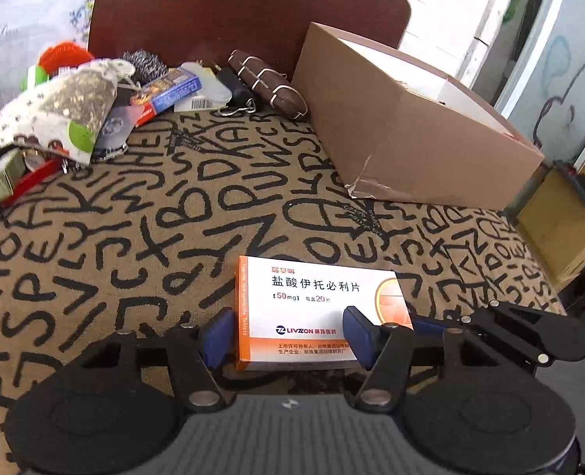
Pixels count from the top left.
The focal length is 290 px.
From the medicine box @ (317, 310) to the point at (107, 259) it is 5.5 inches.
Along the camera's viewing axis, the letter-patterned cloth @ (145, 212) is 7.9 inches out.
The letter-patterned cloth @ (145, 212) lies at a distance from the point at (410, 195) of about 10.0 inches.
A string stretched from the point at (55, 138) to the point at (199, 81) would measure 6.7 inches.
